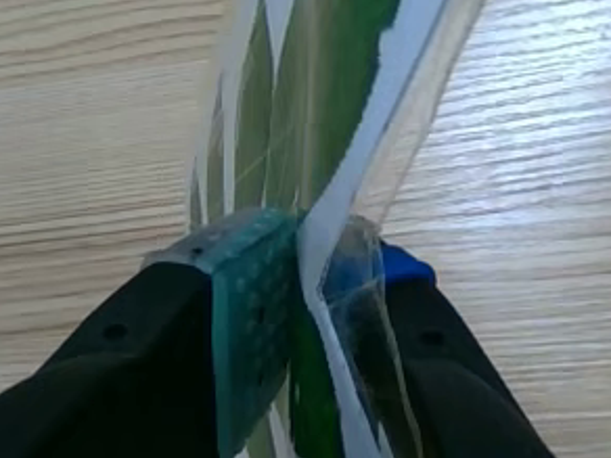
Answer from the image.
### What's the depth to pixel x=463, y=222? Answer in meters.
Maybe 0.250 m.

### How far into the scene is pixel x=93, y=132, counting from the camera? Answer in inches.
That's 11.2 in.

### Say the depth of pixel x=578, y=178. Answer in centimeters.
I'd say 24.5 cm.

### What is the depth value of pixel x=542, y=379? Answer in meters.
Somewhere near 0.234 m.

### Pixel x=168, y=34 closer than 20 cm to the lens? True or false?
False.

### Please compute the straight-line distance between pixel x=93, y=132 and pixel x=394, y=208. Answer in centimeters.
Roughly 10.7 cm.

